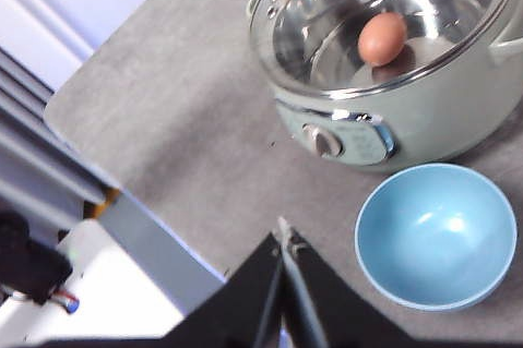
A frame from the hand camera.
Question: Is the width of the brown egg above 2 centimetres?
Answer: Yes.

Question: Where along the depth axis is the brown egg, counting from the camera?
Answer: Around 47.1 centimetres.

